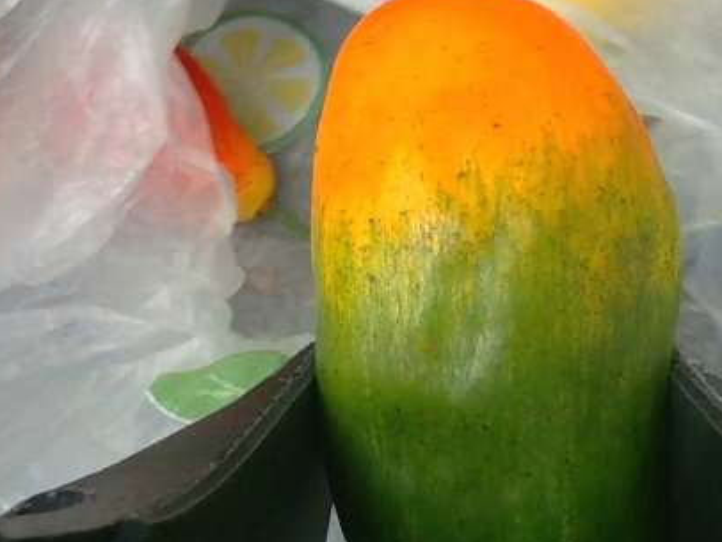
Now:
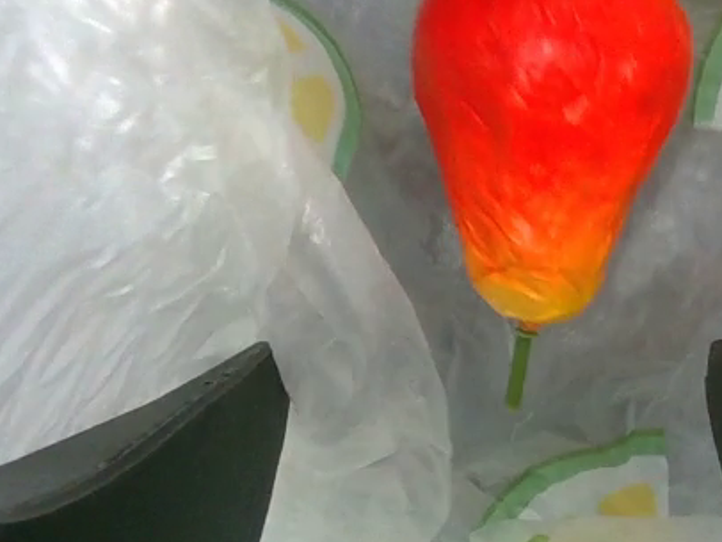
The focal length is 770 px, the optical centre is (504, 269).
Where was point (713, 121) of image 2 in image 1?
hidden
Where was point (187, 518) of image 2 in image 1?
on the gripper
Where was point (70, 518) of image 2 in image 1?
on the gripper
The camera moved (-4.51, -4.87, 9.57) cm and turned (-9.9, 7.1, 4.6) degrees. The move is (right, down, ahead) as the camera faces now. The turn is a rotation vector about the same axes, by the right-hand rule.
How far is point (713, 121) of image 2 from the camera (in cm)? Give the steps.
In image 1: hidden, so can't triangulate
Estimated depth ≈ 20.4 cm
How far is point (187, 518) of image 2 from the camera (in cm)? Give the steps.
In image 1: it moves with the camera, so can't triangulate
Estimated depth ≈ 10.1 cm
